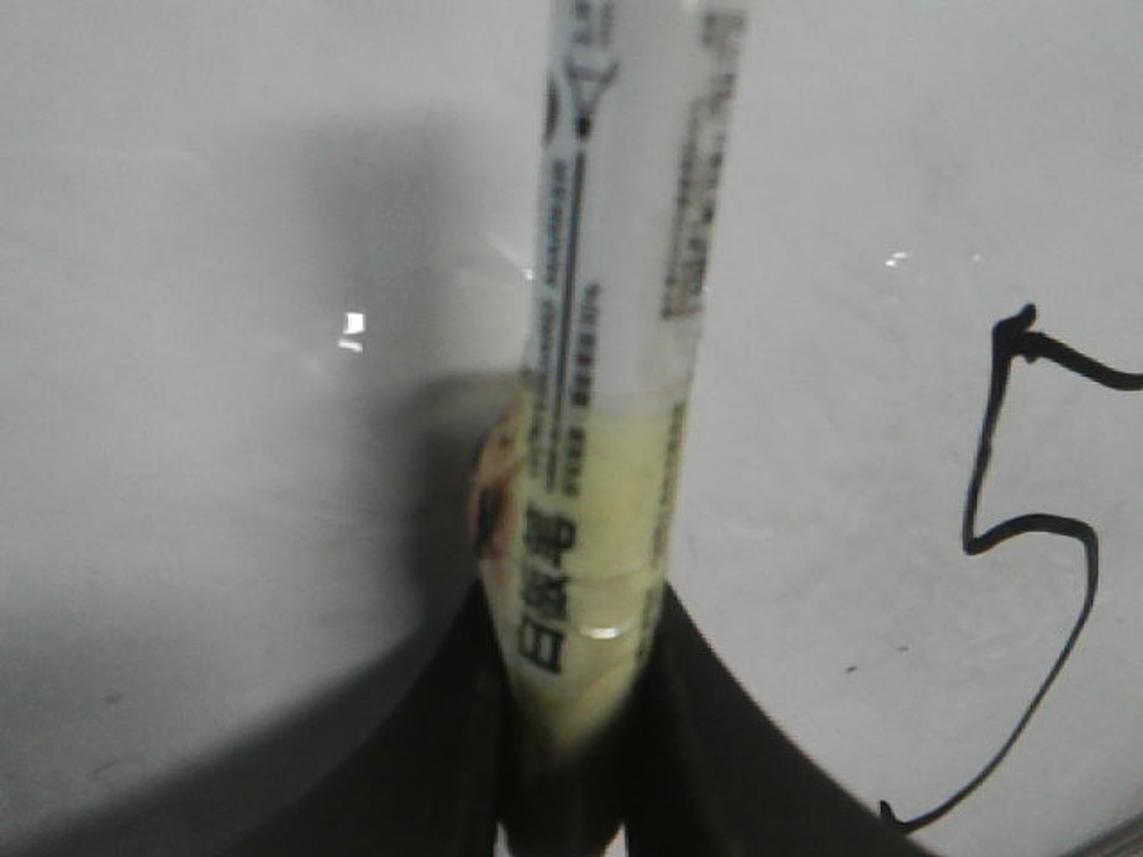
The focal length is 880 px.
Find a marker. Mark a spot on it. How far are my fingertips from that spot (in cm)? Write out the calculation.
Where the fingertips would meet: pixel (569, 643), depth ~ 11.6 cm
Marker: pixel (581, 463), depth ~ 7.7 cm
Ahead = object depth - fingertip depth = 7.7 - 11.6 = -3.9 cm
Right of the fingertips ~ 0.1 cm
Down from the fingertips ~ -2.7 cm
Straight-line distance = sqrt(ahead**2 + right**2 + down**2) = sqrt((-3.9)**2 + 0.1**2 + (-2.7)**2) = 4.7 cm
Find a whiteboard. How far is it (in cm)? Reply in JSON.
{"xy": [268, 204], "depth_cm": 9.2}
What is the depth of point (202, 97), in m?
0.087
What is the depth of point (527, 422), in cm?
8.1
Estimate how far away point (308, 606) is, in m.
0.102
